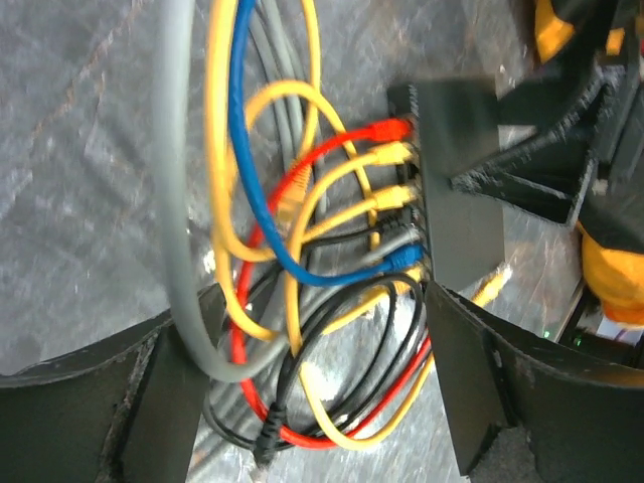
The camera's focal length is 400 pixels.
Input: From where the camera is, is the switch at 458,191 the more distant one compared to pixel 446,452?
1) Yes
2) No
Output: 2) No
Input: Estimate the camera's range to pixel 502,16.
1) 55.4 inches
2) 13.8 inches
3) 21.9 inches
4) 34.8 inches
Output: 2) 13.8 inches
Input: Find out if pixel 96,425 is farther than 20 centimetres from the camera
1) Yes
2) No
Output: 2) No
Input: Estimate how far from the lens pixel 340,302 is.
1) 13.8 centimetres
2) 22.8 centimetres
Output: 2) 22.8 centimetres
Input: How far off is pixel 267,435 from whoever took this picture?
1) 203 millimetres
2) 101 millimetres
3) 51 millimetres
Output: 1) 203 millimetres
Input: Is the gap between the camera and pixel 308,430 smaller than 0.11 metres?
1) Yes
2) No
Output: 2) No
